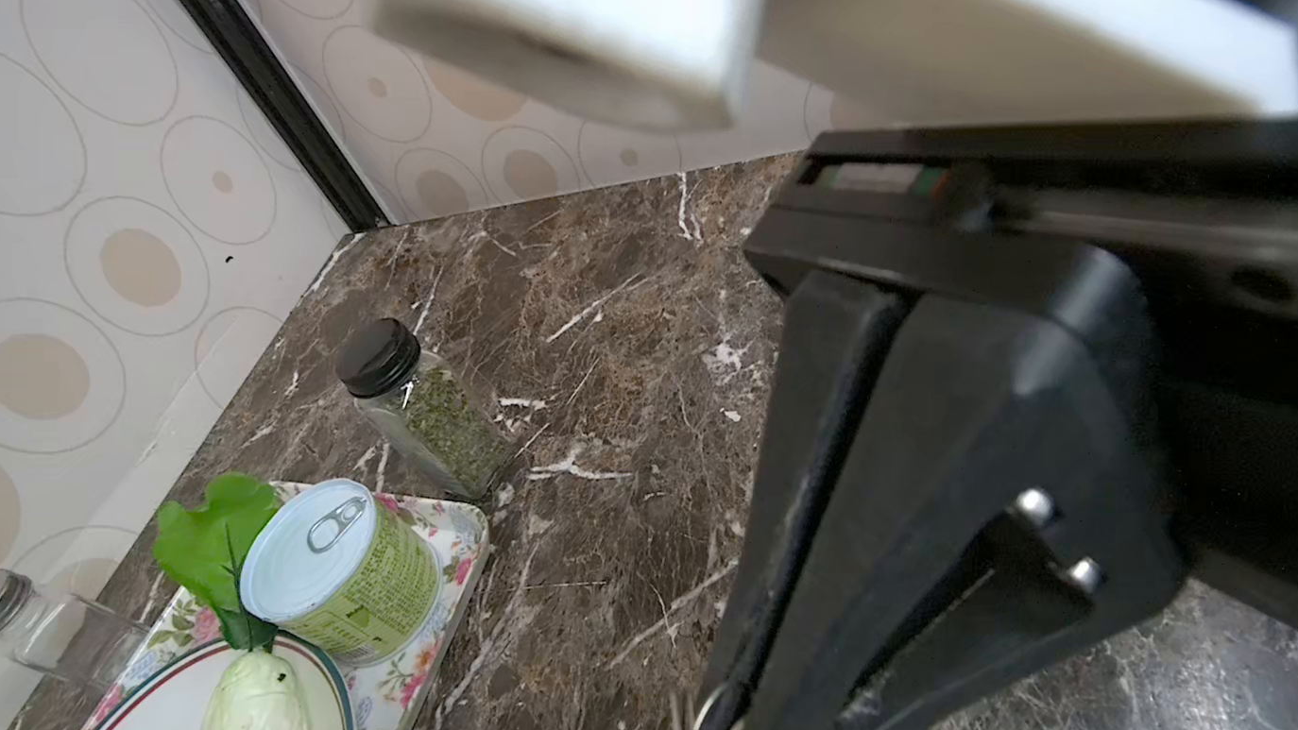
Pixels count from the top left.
> Tell me if the herb jar @ 424,403 would slide into a 0.09 metres opening without touching the sides. (yes/no)
Yes.
> Guess the length of the herb jar @ 424,403. (Unit: metres) No need to be exact.
Around 0.11 metres, longest side.
> The floral tray @ 386,683 is how far from the camera in metres? No need to be exact.
About 0.33 metres.
